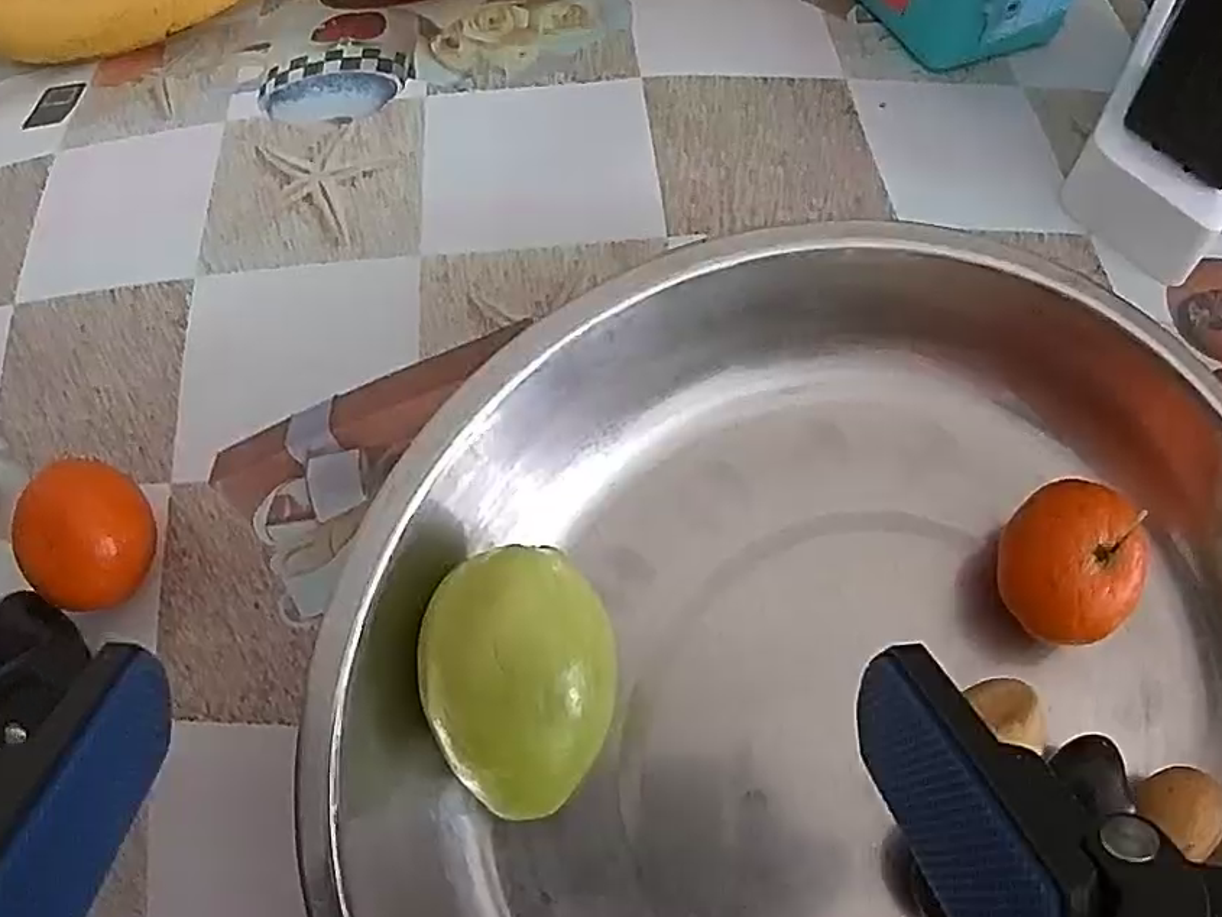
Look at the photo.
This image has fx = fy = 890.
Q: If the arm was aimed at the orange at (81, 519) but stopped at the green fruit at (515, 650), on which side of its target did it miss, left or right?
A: right
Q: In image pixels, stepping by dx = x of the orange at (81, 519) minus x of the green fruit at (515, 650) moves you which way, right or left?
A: left
